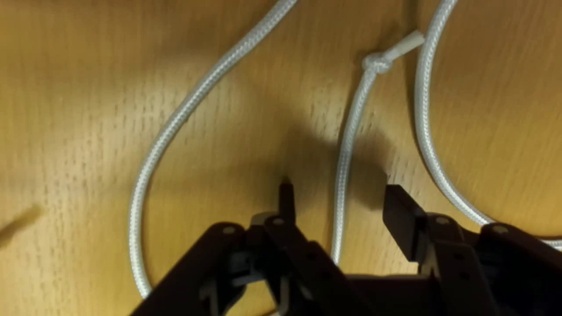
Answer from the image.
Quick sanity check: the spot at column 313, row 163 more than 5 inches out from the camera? yes
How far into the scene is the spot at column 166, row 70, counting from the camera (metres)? I'd say 0.146 metres.
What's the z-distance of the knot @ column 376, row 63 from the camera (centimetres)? Around 15.3 centimetres.
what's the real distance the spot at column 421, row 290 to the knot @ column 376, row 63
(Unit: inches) Close to 4.1 inches.
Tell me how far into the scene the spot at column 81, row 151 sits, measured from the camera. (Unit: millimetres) Around 153 millimetres.
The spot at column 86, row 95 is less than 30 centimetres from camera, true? yes
